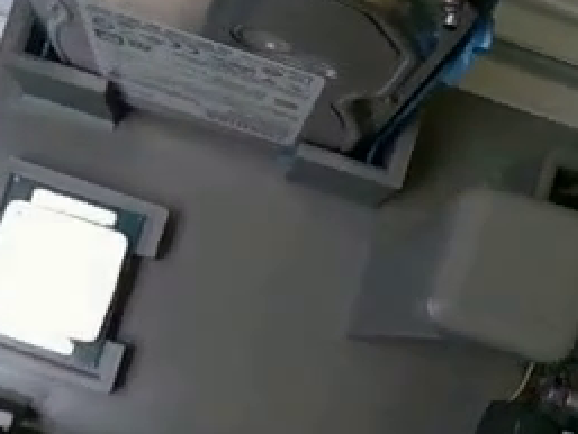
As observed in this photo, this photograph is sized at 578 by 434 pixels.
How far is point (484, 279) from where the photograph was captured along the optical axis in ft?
0.55

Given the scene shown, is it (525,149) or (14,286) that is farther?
(525,149)

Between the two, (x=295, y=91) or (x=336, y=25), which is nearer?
(x=336, y=25)

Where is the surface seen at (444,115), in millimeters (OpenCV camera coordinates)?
(53, -35, 321)

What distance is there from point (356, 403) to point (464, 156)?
9.3 cm

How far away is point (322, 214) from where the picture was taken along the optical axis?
12.10 inches

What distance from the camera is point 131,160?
303 mm

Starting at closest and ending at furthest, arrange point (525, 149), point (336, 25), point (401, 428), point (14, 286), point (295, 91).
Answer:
point (336, 25) → point (295, 91) → point (14, 286) → point (401, 428) → point (525, 149)

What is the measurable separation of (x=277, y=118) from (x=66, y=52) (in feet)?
0.21

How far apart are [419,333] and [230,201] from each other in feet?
0.38

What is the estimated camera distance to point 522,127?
324mm

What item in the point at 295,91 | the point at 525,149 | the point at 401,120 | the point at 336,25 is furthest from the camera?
the point at 525,149

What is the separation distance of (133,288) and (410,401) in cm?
10.2

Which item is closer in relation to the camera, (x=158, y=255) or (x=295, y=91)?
(x=295, y=91)

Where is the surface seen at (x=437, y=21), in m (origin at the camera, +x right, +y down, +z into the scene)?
(0.027, -0.036, 0.174)

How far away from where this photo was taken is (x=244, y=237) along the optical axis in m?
0.30

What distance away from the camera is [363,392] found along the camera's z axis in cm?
30.1

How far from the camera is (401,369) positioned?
302mm

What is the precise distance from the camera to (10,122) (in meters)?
0.30

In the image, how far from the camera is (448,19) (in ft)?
0.56

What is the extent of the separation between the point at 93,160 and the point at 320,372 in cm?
10.6

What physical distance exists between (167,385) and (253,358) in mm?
30

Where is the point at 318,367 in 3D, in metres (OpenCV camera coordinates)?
(0.010, 0.051, 0.301)
